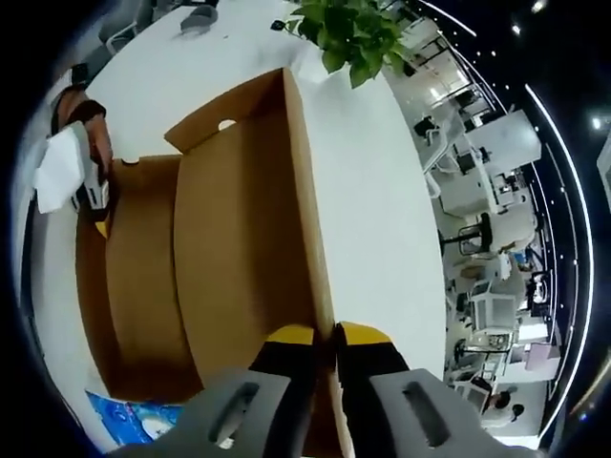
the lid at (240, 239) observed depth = 0.15 m
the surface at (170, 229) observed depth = 0.23 m
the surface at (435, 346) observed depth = 0.54 m
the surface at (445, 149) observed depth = 0.64 m
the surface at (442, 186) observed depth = 2.55 m
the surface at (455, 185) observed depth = 2.36 m
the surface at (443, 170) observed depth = 2.02 m
